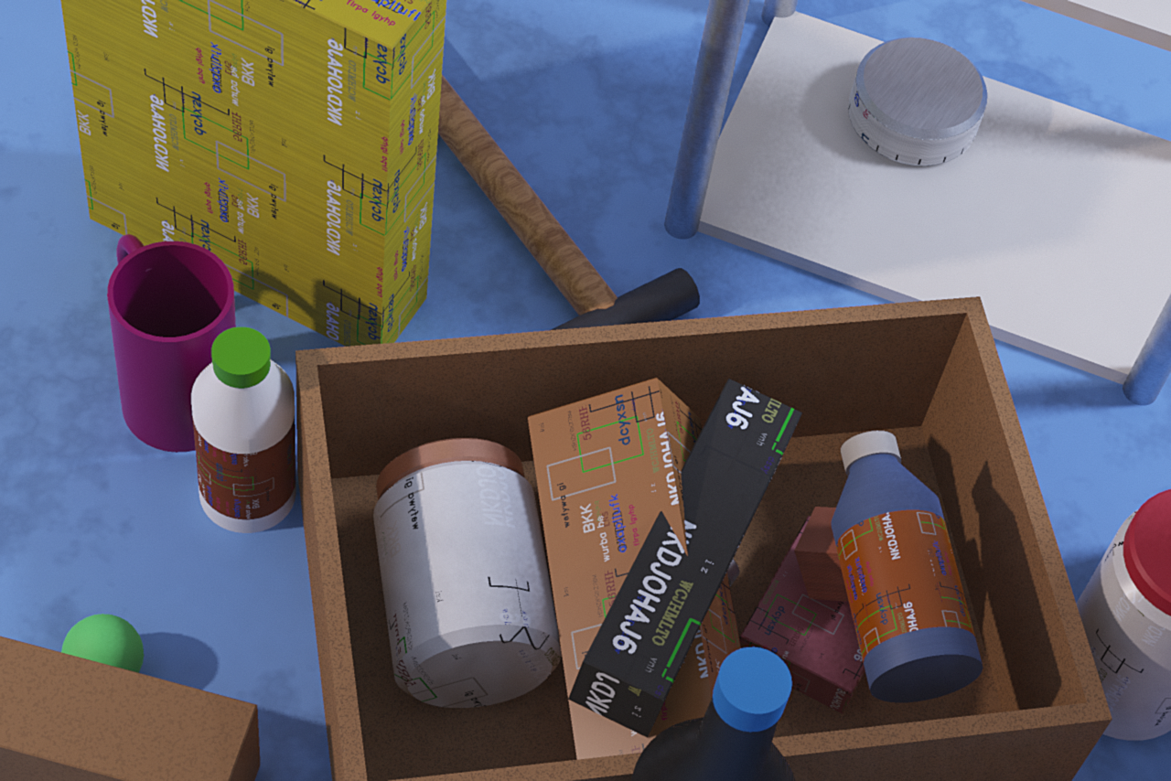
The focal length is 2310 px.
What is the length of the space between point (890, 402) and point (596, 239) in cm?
21.7

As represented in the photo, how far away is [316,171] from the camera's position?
4.097 feet

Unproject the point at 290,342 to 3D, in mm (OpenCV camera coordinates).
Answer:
(-175, -28, 1370)

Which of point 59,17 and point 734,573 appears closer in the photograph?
point 734,573

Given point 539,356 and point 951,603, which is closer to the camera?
point 951,603

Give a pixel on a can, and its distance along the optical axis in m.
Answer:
[917,101], 1.462 m

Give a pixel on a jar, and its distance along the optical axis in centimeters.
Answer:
(464, 574), 119.1 centimeters

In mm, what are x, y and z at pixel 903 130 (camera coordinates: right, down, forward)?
(200, -163, 1450)

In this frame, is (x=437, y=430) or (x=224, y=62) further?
(x=437, y=430)

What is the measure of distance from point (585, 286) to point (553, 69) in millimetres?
195

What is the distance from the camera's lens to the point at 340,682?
1.12 metres

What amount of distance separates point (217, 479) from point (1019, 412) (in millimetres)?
483

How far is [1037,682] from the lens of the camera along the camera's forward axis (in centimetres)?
121.8

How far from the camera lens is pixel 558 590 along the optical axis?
1207 millimetres

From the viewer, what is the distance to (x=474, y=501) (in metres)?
1.22

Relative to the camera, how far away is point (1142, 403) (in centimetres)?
140.3

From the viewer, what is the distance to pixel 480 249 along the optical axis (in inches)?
55.96

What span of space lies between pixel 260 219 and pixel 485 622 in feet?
0.94

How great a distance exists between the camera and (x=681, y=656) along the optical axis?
45.18 inches
